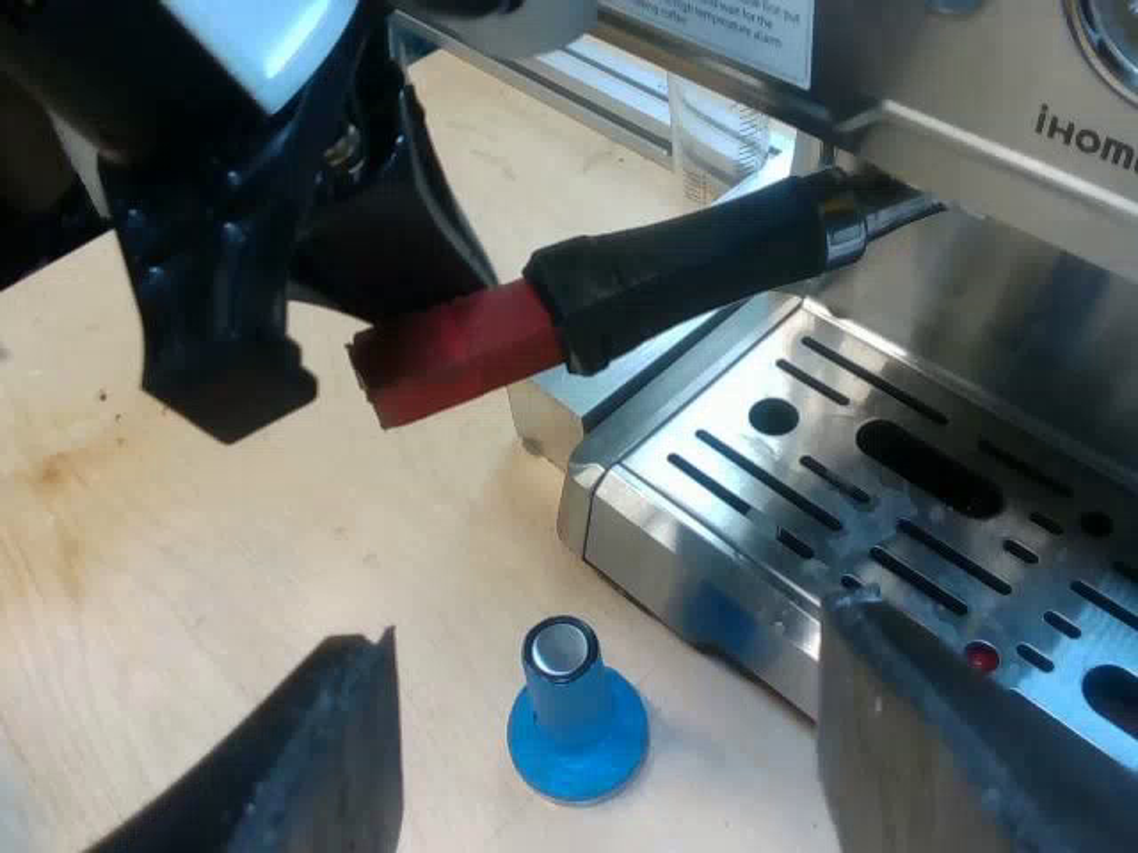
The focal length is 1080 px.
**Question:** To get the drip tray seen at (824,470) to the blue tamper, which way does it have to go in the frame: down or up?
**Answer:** Down.

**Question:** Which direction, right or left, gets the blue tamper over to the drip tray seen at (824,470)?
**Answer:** Right.

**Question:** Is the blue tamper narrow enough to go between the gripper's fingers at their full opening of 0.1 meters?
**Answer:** Yes.

